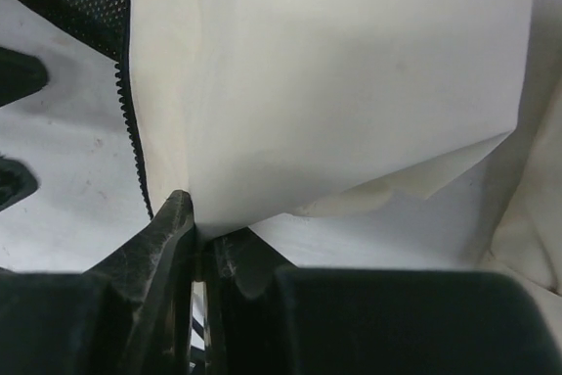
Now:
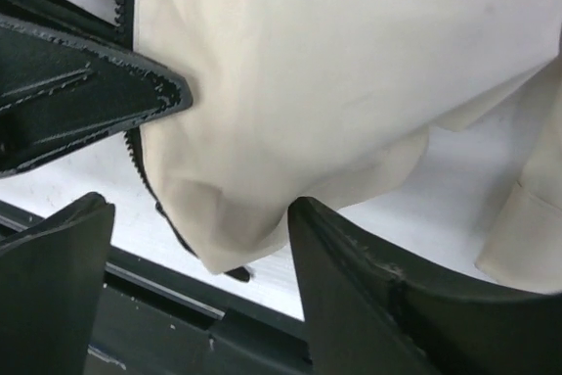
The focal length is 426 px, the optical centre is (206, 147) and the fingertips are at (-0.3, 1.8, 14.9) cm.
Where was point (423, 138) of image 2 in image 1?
[386, 194]
